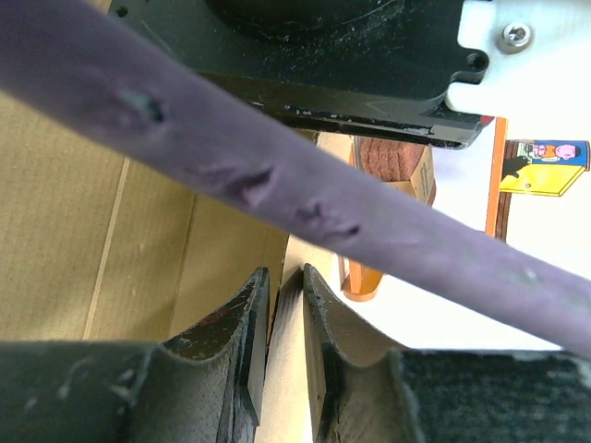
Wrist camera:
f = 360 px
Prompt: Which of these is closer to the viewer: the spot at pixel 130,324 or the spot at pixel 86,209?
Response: the spot at pixel 86,209

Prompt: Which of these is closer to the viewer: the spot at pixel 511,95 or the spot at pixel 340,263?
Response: the spot at pixel 511,95

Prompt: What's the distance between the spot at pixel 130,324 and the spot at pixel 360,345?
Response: 146 millimetres

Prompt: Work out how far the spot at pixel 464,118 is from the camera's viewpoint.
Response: 79 millimetres

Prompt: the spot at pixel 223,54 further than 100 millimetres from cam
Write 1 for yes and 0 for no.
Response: 0

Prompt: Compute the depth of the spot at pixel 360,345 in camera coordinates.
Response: 74 millimetres

